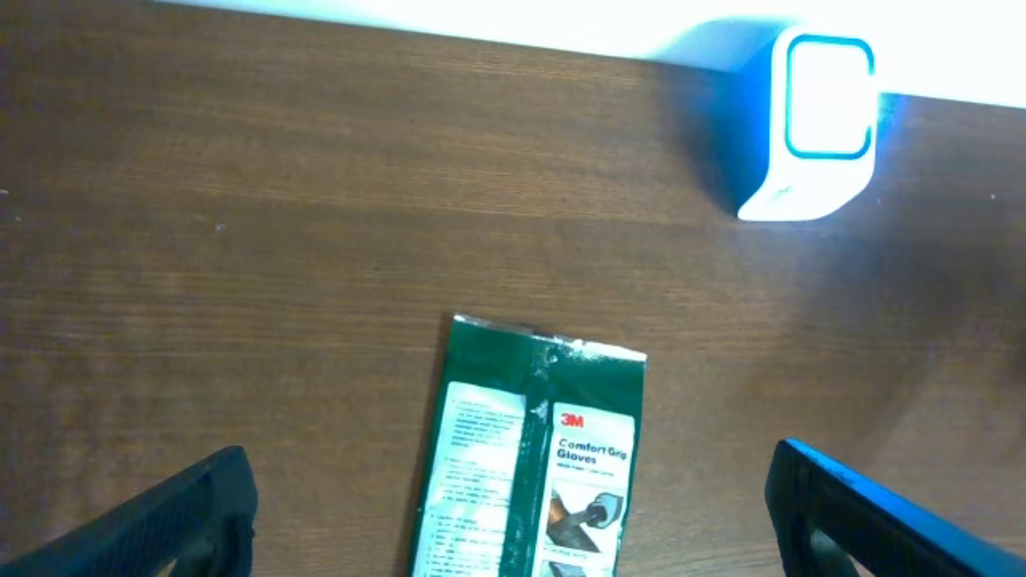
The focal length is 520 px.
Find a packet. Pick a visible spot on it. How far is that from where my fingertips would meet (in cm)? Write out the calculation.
Where the fingertips would meet: pixel (509, 474), depth ≈ 9.5 cm
Packet: pixel (533, 454), depth ≈ 33.8 cm
Forward = object depth − fingertip depth = 33.8 − 9.5 = 24.3 cm
Right of the fingertips ≈ 1.3 cm
Down from the fingertips ≈ 7.3 cm
Total distance = √(forward² + right² + down²) = √(24.3² + 1.3² + 7.3²) = 25.4 cm
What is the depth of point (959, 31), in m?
0.416
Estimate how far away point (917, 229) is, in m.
0.457
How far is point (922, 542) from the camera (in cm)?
6.2
